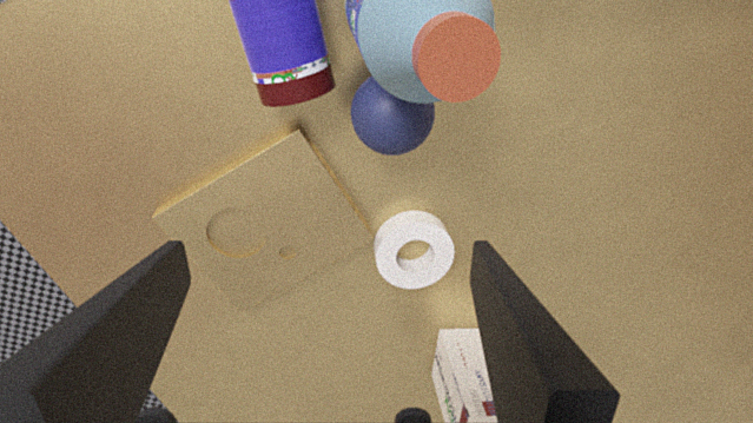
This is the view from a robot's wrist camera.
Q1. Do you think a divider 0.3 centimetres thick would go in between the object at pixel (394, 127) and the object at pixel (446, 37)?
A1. Yes

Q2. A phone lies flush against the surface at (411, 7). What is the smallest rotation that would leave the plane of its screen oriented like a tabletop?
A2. 64 degrees

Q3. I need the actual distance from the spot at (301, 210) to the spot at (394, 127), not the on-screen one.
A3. 10.8 centimetres

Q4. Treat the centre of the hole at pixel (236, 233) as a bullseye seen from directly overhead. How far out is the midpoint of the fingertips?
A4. 14.1 centimetres

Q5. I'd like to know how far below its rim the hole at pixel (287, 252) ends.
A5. 0.4 centimetres

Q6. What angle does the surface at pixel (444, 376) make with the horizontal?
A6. 90 degrees

